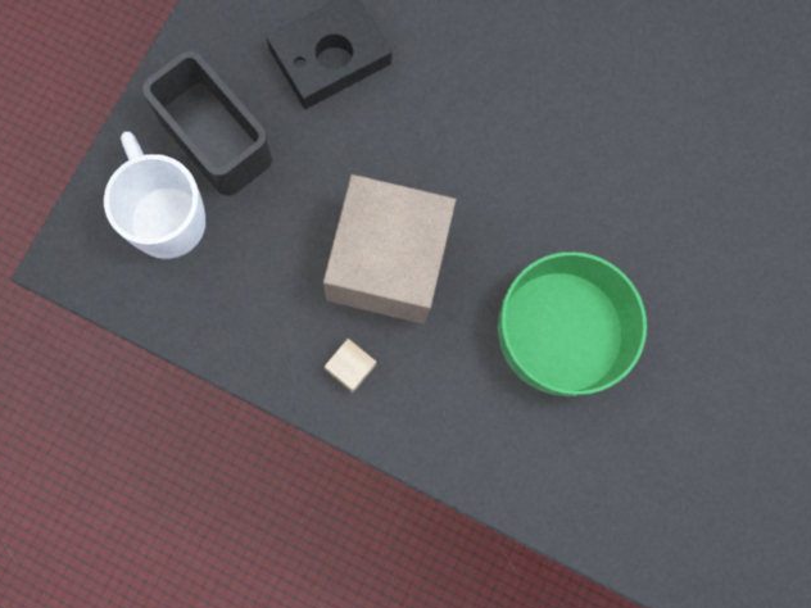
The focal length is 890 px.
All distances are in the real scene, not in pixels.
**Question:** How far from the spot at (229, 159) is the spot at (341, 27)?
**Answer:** 15.5 centimetres

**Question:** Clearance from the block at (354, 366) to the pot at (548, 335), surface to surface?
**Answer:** 10.4 centimetres

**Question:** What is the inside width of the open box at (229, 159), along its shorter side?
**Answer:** 4.7 centimetres

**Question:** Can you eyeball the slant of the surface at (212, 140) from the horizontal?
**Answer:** 0 deg

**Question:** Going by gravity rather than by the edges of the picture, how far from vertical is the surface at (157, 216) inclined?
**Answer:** 90 deg

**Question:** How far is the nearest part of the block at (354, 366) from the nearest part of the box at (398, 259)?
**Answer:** 3.1 centimetres

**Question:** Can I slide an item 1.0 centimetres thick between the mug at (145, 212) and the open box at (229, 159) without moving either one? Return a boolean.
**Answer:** true

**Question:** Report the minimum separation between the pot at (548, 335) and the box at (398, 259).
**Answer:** 5.8 centimetres

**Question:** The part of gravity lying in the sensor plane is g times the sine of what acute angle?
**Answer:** 12 deg

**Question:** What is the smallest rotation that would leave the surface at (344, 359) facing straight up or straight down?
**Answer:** 0 deg

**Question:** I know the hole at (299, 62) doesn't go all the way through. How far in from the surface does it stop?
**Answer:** 0.5 centimetres

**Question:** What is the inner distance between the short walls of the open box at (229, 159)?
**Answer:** 9.7 centimetres

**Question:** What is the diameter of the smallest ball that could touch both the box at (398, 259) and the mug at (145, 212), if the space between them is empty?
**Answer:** 11.6 centimetres

